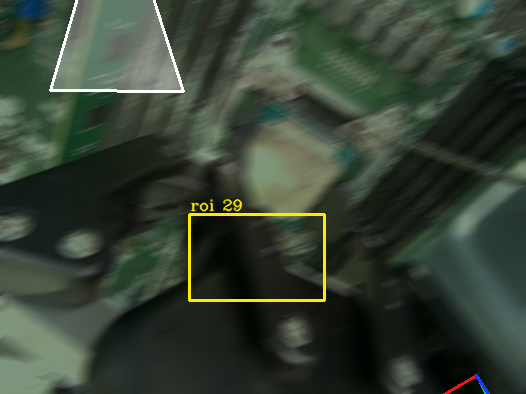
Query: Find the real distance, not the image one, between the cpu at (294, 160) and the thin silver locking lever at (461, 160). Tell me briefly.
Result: About 0.062 meters apart.
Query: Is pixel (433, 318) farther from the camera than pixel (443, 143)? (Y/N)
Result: N
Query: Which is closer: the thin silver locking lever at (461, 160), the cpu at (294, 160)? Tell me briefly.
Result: The thin silver locking lever sits closer.
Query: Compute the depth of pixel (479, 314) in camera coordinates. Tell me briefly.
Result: That's 0.135 meters.
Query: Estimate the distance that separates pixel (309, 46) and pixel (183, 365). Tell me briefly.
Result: Around 0.115 meters, point to point.
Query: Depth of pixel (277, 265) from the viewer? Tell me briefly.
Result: It's about 0.074 meters away.
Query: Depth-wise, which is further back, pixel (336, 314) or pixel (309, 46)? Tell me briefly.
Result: That would be pixel (309, 46).
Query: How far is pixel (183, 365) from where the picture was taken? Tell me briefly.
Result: About 0.054 meters.
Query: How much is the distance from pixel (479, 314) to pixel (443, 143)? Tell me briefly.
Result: Close to 0.074 meters.
